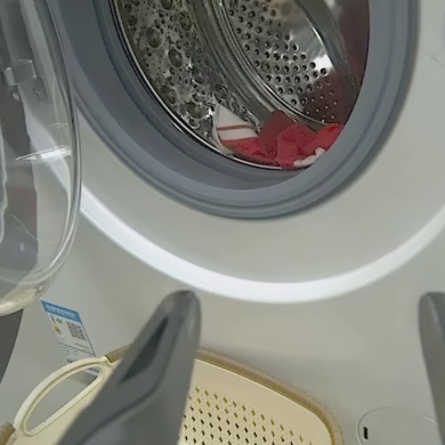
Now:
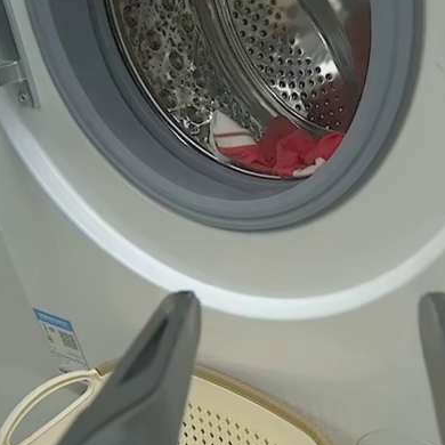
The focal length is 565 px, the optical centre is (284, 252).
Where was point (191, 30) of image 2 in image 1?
[188, 28]
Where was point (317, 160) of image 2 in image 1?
[317, 150]
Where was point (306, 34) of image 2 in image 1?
[300, 30]
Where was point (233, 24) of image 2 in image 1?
[229, 22]
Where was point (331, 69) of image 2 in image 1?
[326, 63]
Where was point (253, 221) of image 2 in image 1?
[257, 209]
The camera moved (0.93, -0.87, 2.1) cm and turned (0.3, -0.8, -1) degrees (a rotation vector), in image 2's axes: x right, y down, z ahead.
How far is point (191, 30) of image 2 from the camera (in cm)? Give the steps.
Match in image 1: (188, 28)
Lens distortion: small
With the camera's turn undone = (188, 28) rotated by (-0.3, 0.8, 1) degrees = (200, 30)
Shift in x = 200 − 191 = 9 px, too small to triangulate
Depth ≈ 69.2 cm
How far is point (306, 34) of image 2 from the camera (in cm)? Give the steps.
Match in image 1: (300, 30)
Lens distortion: small
With the camera's turn undone = (300, 30) rotated by (-0.3, 0.8, 1) degrees = (312, 34)
Shift in x = 312 − 306 = 6 px, too small to triangulate
Depth ≈ 71.4 cm
